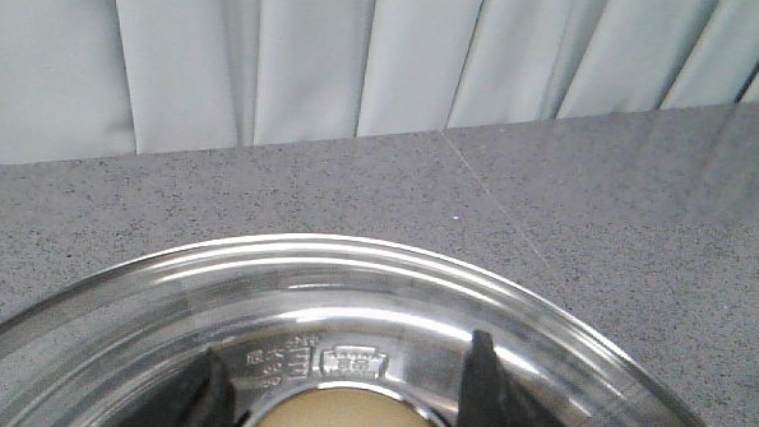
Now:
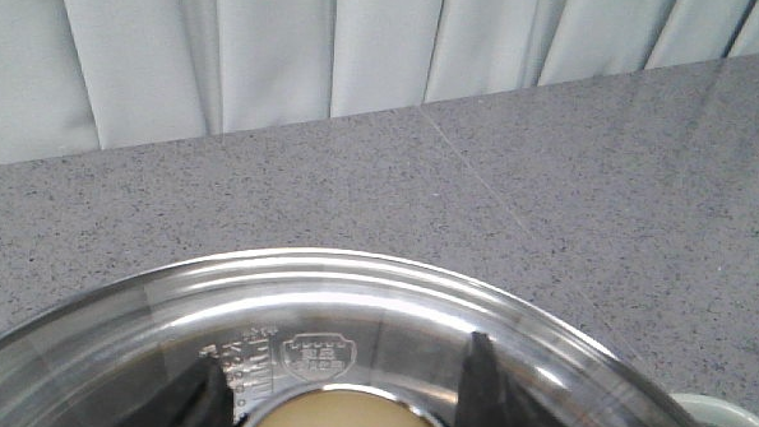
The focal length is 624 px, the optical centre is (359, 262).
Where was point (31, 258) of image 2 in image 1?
[68, 254]
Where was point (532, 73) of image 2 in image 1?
[552, 106]
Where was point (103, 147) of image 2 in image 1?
[139, 151]
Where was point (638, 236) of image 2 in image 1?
[648, 270]
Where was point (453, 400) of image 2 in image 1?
hidden
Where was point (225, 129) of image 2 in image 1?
[256, 142]
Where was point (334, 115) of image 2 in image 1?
[360, 134]
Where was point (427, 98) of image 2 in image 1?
[450, 124]
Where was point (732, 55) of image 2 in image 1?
[745, 100]
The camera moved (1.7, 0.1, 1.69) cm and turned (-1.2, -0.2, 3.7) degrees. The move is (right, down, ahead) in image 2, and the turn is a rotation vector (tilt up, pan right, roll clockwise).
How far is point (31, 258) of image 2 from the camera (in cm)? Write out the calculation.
Match in image 1: (68, 254)
Lens distortion: small
With the camera's turn undone = (68, 254) rotated by (1.2, 0.2, -3.7) degrees = (70, 260)
Shift in x = 70 − 31 = 39 px
Pixels from centre = 70 − 359 = -289 px
Depth = (focal length × move right − pixels from centre × move ahead) ÷ shift = (624 × 1.7 − (-289) × 1.69) ÷ 39 = (1060.8 − (-488.41)) ÷ 39 = 1549.21 ÷ 39 = 39.7 cm
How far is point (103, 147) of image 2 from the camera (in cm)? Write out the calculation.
Match in image 1: (139, 151)
Lens distortion: small
With the camera's turn undone = (139, 151) rotated by (1.2, 0.2, -3.7) degrees = (133, 152)
Shift in x = 133 − 103 = 30 px
Pixels from centre = 133 − 359 = -226 px
Depth = (focal length × move right − pixels from centre × move ahead) ÷ shift = (624 × 1.7 − (-226) × 1.69) ÷ 30 = (1060.8 − (-381.94)) ÷ 30 = 1442.74 ÷ 30 = 48.1 cm
